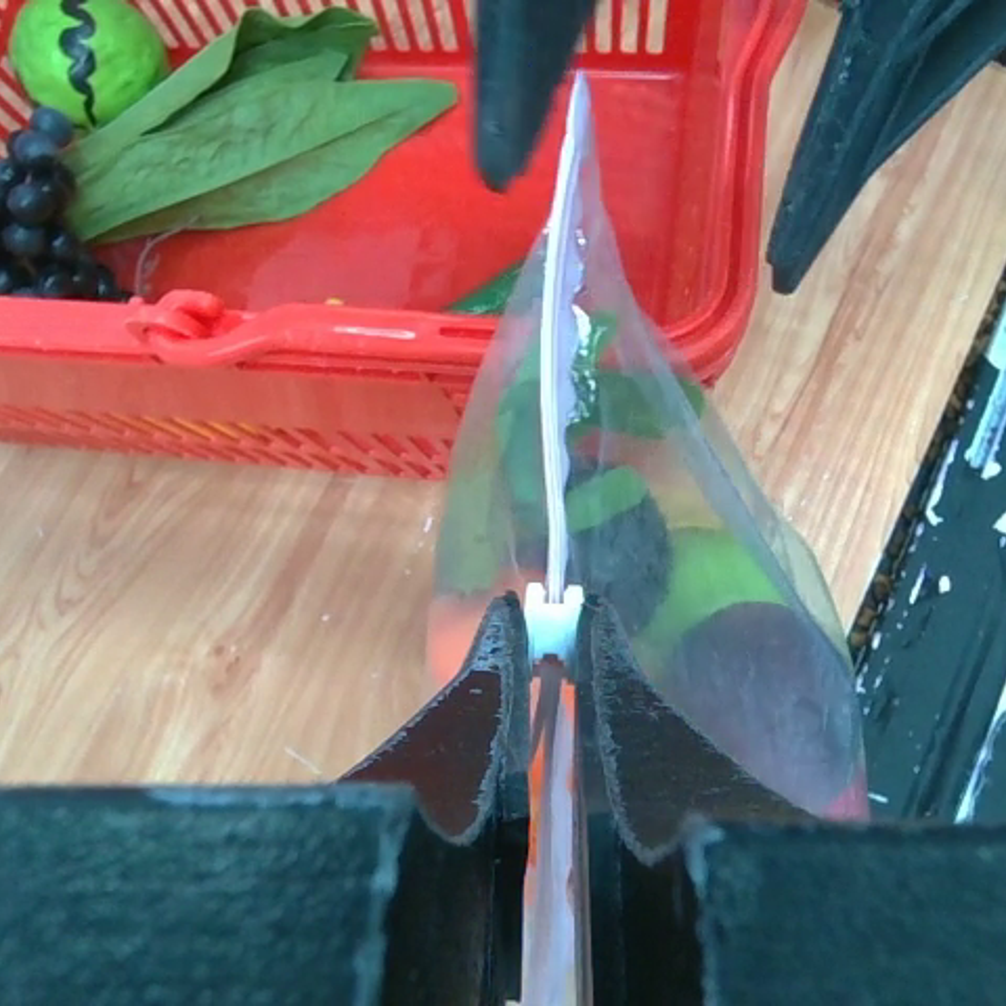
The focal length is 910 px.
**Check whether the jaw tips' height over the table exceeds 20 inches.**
nope

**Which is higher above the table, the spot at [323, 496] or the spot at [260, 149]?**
the spot at [260, 149]

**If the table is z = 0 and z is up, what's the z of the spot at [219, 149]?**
2.1 inches

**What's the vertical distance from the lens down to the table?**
17.3 inches

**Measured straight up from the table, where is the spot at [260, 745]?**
0.0 inches

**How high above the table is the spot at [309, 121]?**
1.4 inches

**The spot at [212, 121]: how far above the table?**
2.4 inches

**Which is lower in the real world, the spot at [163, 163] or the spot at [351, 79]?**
the spot at [351, 79]

